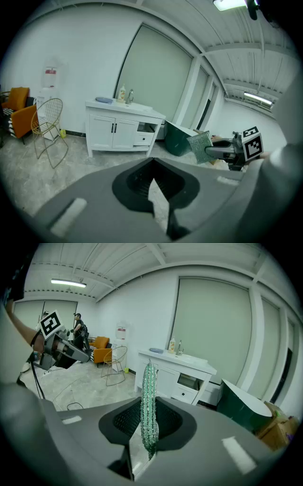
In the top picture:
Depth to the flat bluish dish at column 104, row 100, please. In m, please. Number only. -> 0.839
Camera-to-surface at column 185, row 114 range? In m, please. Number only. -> 2.093
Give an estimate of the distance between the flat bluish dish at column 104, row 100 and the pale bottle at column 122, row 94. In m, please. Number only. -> 0.301
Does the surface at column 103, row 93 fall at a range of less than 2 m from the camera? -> yep
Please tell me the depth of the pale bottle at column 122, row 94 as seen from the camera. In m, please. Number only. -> 1.029
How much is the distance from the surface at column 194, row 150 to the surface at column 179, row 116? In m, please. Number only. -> 1.745
